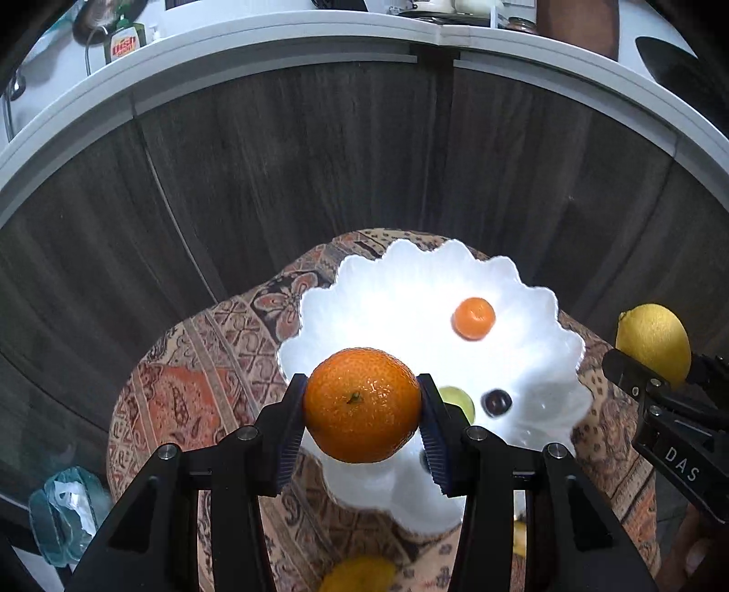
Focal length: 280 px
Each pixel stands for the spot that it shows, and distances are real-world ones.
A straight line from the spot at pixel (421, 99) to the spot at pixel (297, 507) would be 58 cm long.
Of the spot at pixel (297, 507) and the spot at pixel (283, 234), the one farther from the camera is the spot at pixel (283, 234).
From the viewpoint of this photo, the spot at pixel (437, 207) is 52 cm away.
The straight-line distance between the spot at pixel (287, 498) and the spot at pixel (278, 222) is 35 cm.
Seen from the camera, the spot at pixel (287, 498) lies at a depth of 20 cm.
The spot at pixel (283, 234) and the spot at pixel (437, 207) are 31 cm apart.
